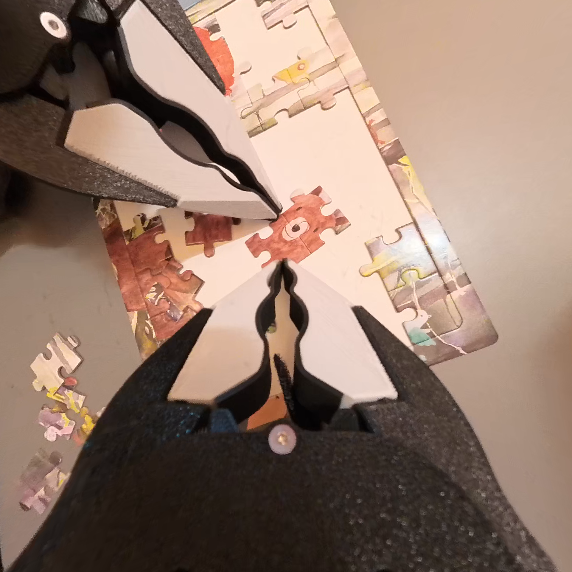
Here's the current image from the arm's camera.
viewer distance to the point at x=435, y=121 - 150 mm.
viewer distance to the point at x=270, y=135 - 166 mm.
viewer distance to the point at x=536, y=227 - 137 mm.
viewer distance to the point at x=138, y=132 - 96 mm.
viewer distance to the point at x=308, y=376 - 69 mm.
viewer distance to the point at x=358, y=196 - 154 mm.
